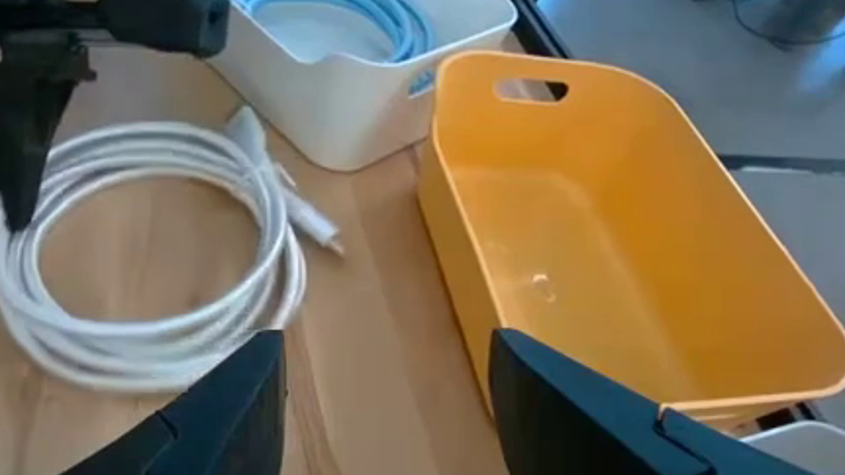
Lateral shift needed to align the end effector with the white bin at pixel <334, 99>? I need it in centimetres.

The side-to-side move that centers the gripper on the white bin at pixel <334, 99> is 1.6 centimetres left.

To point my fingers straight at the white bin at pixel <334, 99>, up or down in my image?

In this camera frame, the fingers aim at the white bin at pixel <334, 99> once they move up.

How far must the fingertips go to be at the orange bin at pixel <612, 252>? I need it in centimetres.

The straight-line distance between the gripper tips and the orange bin at pixel <612, 252> is 30.9 centimetres.

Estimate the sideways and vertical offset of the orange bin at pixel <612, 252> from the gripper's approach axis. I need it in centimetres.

Aligning the claw with the orange bin at pixel <612, 252> in the gripper frame takes 14.9 centimetres right and 7.3 centimetres down.

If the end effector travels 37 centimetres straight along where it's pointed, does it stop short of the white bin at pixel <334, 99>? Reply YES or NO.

NO.

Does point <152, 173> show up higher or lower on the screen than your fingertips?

Point <152, 173> is higher in the picture.

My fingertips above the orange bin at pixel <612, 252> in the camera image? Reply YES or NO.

NO.

